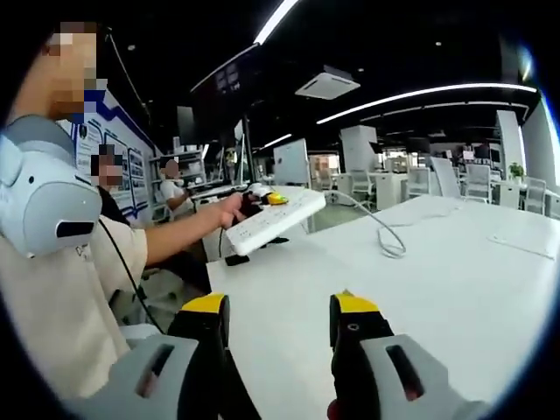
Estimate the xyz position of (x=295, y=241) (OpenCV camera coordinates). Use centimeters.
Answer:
(4.1, 7.5, 47.8)

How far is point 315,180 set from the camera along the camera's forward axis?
5.602 metres

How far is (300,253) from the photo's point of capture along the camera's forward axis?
40.4cm

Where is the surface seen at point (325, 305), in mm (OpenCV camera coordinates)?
(64, 128, 226)

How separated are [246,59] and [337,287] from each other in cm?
99.0

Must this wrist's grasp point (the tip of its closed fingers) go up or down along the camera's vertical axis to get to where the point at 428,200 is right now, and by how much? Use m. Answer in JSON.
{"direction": "up", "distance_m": 0.119}

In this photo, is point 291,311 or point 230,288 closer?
point 291,311

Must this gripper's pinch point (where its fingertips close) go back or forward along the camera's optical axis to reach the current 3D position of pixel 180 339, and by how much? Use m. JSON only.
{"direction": "back", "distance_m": 0.070}

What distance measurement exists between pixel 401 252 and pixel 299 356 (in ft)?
0.987

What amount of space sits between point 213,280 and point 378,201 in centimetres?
374.7

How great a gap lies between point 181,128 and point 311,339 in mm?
1506

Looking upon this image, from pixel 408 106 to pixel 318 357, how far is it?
586.8 cm

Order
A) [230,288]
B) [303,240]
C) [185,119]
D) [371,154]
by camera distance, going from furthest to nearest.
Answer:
1. [371,154]
2. [185,119]
3. [303,240]
4. [230,288]

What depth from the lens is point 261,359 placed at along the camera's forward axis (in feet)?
0.491

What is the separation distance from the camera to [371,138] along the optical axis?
17.582 feet

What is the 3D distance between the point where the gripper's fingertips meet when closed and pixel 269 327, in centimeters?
11.5

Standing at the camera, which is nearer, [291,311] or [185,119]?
[291,311]

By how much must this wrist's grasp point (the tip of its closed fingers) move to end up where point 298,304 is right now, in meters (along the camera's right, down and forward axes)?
(0.016, 0.074, 0.112)

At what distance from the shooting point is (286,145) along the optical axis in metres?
2.624

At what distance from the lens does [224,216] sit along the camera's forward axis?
17.62 inches

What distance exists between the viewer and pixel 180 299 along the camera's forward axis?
133.1cm

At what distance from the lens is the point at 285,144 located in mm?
2639

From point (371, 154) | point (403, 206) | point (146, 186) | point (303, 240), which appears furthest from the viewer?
point (371, 154)

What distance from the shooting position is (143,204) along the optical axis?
3057 millimetres

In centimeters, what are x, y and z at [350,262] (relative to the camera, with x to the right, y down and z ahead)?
(13.8, 9.5, 33.2)

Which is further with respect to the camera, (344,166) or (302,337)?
(344,166)

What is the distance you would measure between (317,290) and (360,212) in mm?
3684
